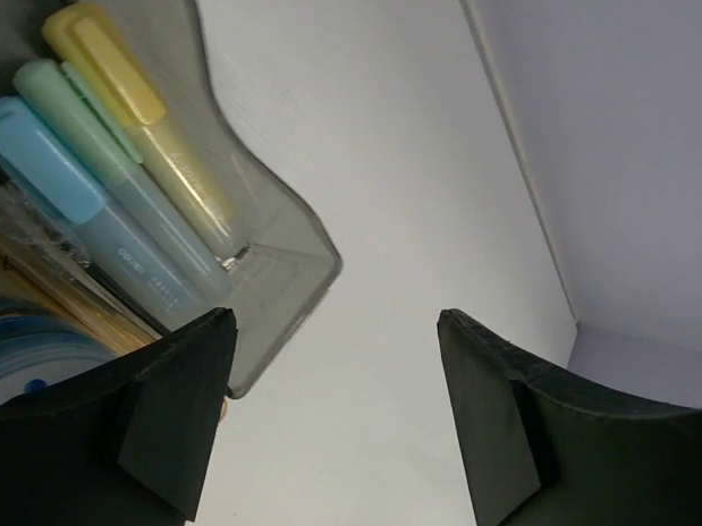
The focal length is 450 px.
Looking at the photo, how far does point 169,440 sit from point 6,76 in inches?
5.57

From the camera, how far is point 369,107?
30.5cm

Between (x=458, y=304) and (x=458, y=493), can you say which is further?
(x=458, y=493)

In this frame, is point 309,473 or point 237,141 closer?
point 237,141

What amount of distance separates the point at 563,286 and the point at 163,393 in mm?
815

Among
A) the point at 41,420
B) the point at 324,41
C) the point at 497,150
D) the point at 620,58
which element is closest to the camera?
the point at 41,420

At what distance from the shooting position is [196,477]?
0.380ft

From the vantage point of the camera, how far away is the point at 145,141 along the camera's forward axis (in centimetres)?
18.1

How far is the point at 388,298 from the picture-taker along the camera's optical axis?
0.36 m

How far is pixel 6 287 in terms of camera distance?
0.16m

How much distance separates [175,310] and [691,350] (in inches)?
39.62

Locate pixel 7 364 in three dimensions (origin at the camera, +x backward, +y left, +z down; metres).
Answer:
(-0.110, 0.086, 0.025)

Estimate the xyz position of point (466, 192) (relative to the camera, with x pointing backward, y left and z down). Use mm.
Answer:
(-435, -113, -69)

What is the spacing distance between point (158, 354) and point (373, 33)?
0.27 m

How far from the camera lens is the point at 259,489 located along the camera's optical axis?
0.921 feet

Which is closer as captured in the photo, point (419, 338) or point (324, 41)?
point (324, 41)

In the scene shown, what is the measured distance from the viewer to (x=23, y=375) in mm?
110

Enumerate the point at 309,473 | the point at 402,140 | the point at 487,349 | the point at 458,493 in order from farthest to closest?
the point at 458,493 → the point at 402,140 → the point at 309,473 → the point at 487,349

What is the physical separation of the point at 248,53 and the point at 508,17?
30.1cm

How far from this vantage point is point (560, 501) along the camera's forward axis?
6.7 cm

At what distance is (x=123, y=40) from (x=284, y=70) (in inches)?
3.77

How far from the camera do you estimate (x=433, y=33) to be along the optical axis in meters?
0.35

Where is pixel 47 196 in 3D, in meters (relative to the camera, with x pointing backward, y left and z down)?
(-0.157, 0.108, -0.024)
